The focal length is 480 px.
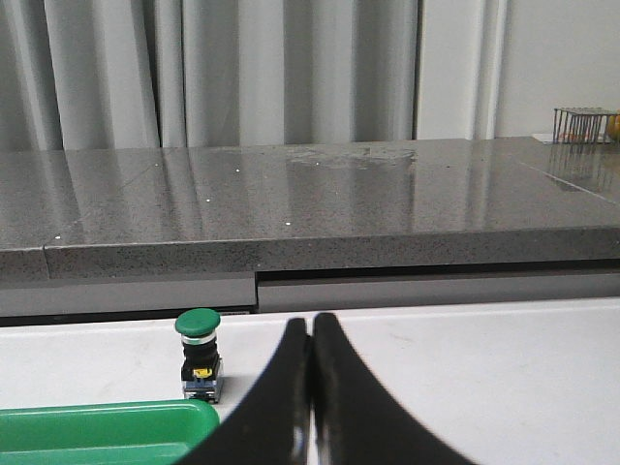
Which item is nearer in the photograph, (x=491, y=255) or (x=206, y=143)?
(x=491, y=255)

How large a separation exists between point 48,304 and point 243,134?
0.70m

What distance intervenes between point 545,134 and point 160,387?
40.05 inches

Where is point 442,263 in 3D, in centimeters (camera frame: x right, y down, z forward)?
(15.5, 4.8, 54.6)

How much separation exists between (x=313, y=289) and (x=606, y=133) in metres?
0.82

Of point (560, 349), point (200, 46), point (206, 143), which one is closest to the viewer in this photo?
point (560, 349)

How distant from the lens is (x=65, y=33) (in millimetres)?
1022

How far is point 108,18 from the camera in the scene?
1.02m

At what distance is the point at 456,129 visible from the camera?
109.6 cm

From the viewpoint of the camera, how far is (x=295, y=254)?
1.750ft

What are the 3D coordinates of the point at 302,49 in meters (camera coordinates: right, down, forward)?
(-0.009, -0.385, 1.076)

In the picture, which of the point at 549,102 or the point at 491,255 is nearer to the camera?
the point at 491,255

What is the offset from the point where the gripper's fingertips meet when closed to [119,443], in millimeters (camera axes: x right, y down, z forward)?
(-150, 142, 261)

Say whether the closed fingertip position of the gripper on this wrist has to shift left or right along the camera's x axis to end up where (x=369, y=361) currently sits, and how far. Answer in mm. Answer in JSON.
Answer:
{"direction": "right", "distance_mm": 59}

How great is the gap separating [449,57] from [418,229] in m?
0.64

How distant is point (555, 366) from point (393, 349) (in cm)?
15.2

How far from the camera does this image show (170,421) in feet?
1.24

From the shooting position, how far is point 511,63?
1050mm

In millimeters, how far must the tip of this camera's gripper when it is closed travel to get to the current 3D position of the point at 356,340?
405

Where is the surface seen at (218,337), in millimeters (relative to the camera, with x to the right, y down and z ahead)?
(-96, 127, 520)

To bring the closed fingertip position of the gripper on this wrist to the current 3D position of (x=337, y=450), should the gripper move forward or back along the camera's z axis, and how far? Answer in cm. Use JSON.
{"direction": "back", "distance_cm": 5.2}

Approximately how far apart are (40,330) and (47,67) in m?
0.74

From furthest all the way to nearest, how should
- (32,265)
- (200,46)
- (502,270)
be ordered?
(200,46) > (502,270) > (32,265)

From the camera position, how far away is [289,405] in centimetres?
7.5

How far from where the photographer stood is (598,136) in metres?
1.01

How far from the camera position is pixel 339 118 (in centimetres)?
111.9

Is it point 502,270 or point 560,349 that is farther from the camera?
point 502,270
